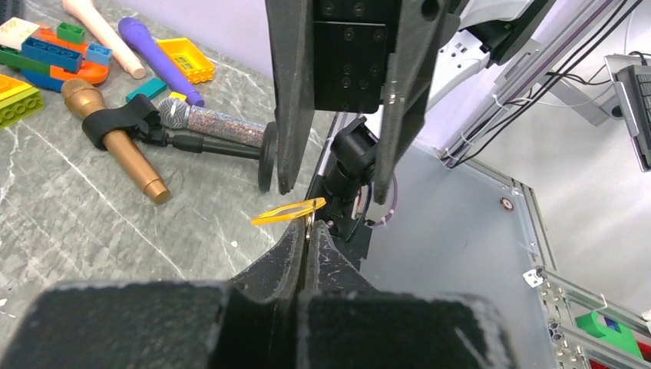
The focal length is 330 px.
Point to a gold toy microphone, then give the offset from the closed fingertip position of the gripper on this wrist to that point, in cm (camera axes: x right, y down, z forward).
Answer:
(115, 138), offset (-28.5, -8.4, 30.9)

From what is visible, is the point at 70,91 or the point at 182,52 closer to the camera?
the point at 70,91

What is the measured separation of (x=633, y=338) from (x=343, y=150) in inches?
29.11

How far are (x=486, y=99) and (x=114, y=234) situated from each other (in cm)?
73.3

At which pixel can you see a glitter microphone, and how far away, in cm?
(215, 123), 55.3 cm

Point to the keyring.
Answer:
(308, 221)

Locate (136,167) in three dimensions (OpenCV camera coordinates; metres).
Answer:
(-0.257, -0.026, 0.450)

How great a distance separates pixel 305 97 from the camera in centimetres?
15.0

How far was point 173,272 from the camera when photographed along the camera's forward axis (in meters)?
0.414

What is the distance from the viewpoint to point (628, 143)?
2.861ft

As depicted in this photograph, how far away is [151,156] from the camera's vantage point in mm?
504

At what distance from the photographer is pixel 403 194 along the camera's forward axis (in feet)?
2.221

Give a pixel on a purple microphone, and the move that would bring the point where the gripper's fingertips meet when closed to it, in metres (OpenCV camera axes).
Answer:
[157,58], offset (-0.299, -0.252, 0.451)

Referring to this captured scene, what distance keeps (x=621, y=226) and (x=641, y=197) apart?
13.1 cm

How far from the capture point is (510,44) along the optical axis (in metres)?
0.437

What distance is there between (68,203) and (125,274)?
0.122 metres

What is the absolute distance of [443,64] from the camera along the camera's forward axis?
456 millimetres

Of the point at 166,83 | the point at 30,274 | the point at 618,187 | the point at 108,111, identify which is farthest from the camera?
the point at 618,187

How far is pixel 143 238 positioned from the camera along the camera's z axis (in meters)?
0.425

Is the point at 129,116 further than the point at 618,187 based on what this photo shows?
No

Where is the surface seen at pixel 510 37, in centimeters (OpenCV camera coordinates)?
(24.5, -19.6, 43.2)
